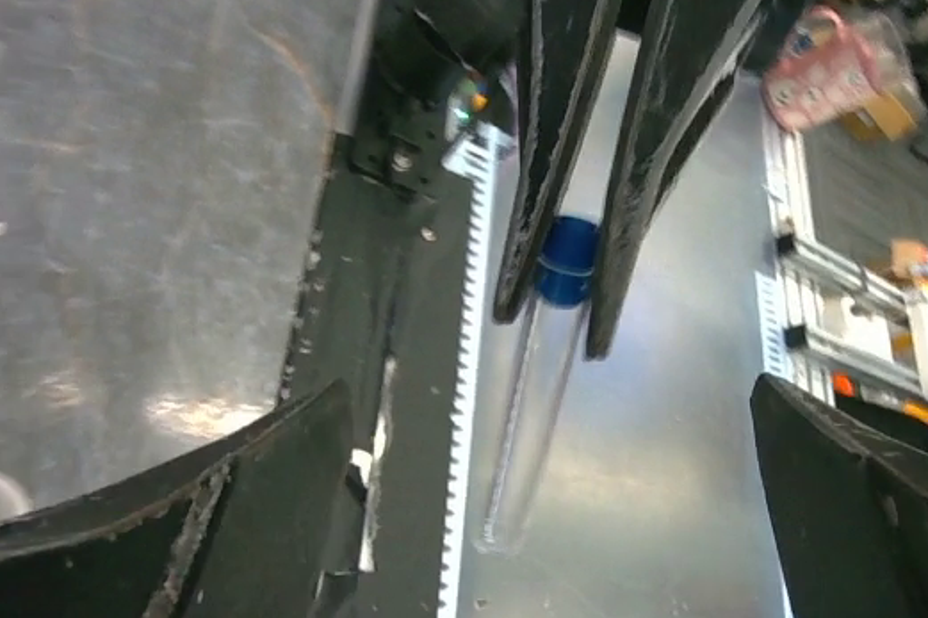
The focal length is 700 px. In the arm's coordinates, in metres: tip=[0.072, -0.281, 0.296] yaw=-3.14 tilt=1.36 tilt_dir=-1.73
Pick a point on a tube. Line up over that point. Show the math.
Tube: pixel (554, 316)
Spot straight below the gripper: (550, 387)
Error right in the picture ≈ -0.008 m
Error up in the picture ≈ 0.010 m
Picture right, in the arm's axes = (cos(yaw), sin(yaw)) = (cos(-3.14), sin(-3.14)) = (-1.000, -0.002)
Picture up, in the arm's axes = (-sin(yaw), cos(yaw)) = (0.002, -1.000)
Move = error right · picture right + error up · picture up = -0.008 · (-1.000, -0.002) + 0.010 · (0.002, -1.000) = (0.008, -0.010) m
Goal = tip + move = (0.072, -0.281) + (0.008, -0.010) = (0.080, -0.291) m
Distance to move = √(0.008² + (-0.010)²) = 0.013 m
Lined up to begin with (within 0.02 m)? 0.013 < 0.02, so yes
